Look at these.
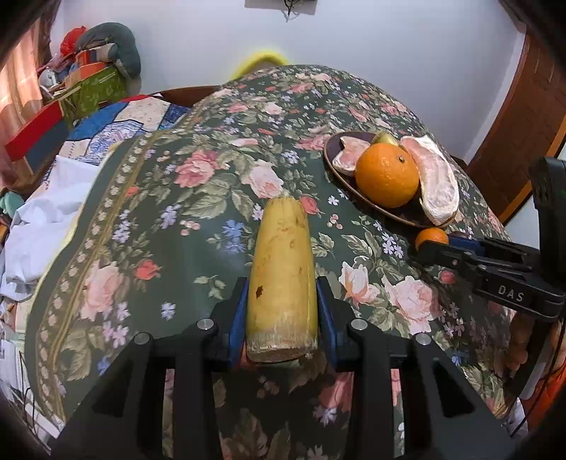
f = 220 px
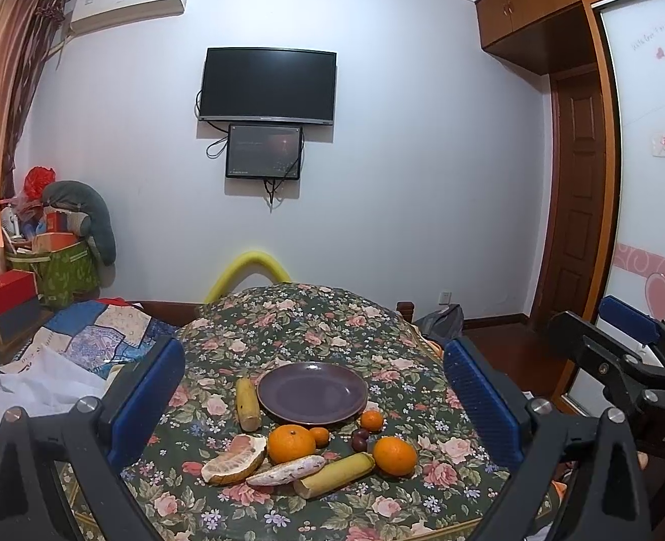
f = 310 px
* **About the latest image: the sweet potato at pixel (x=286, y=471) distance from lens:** 12 inches
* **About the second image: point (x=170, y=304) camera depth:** 43 inches
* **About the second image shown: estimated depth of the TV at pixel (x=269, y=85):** 56 inches
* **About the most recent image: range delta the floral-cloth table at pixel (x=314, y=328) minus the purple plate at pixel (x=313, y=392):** 11 inches
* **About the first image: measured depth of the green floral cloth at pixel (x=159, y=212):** 7 inches
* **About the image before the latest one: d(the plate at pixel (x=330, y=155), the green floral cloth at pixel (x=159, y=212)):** 8 inches
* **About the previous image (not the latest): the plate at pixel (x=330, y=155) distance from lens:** 10 inches
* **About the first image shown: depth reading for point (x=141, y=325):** 4 inches
